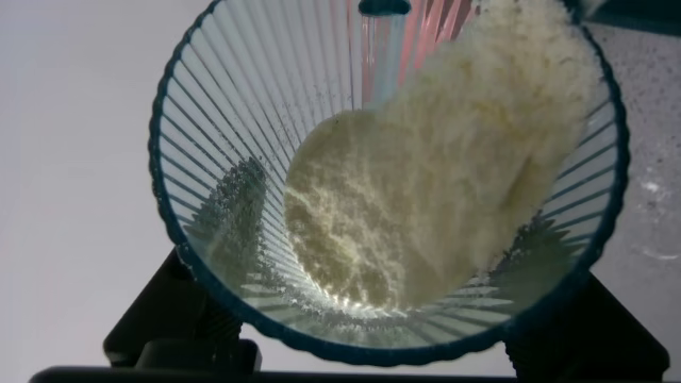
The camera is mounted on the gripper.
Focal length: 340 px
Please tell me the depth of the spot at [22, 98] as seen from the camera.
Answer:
35.1 centimeters
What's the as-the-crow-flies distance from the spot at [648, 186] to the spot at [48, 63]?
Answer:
55.6 centimeters
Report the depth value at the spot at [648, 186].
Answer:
27.2 centimeters
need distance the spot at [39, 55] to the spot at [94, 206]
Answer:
16.4 centimeters
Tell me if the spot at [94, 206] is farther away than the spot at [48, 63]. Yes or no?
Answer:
yes
